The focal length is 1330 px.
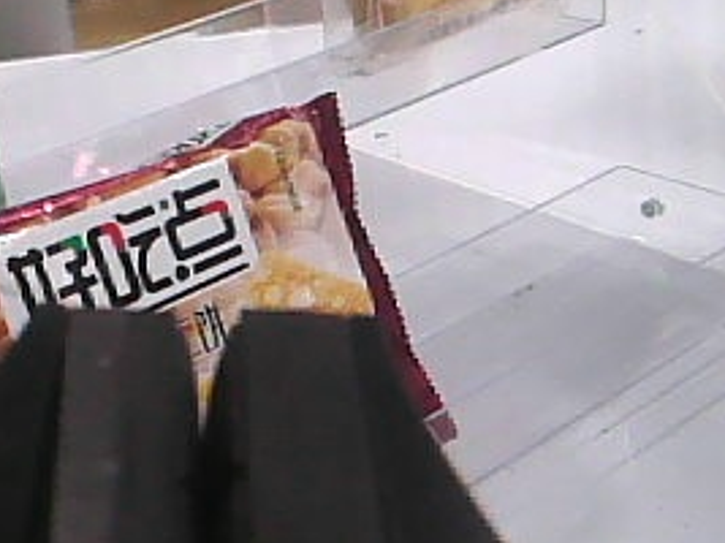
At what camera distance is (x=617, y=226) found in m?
0.603

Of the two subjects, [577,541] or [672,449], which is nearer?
[577,541]

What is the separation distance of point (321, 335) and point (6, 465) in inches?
1.19

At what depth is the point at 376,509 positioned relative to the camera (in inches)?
3.52

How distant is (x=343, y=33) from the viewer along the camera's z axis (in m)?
0.529

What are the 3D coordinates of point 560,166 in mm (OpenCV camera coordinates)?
(96, -52, 666)

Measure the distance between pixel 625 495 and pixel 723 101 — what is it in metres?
0.340

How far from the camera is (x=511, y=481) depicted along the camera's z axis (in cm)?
44.7

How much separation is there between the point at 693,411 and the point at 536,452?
57 millimetres

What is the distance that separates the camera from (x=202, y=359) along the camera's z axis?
38.1cm

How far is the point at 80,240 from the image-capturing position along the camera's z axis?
0.359m

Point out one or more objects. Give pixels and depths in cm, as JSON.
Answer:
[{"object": "maroon-edged cracker bag", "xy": [183, 248], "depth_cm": 37.7}]

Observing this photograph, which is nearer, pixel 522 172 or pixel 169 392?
pixel 169 392

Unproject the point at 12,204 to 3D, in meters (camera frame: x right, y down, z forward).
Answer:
(-0.102, -0.019, 0.382)

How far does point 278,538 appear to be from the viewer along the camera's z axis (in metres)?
0.085

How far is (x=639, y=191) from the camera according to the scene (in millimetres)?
631

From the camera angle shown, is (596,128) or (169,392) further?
(596,128)
